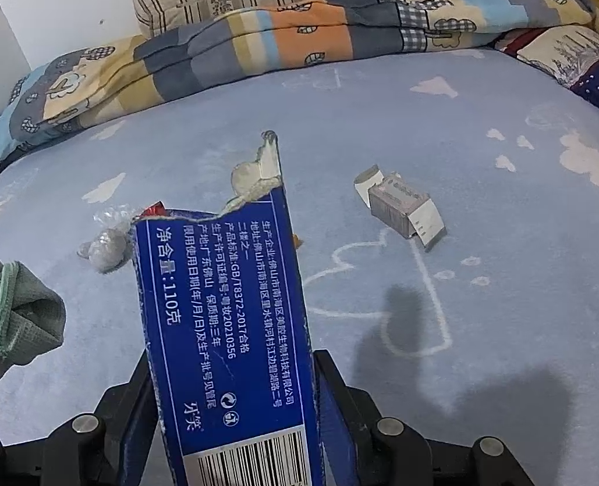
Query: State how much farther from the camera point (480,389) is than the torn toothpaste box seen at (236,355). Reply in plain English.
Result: Point (480,389) is farther by 11.2cm.
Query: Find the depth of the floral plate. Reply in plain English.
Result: This photo doesn't show any floral plate.
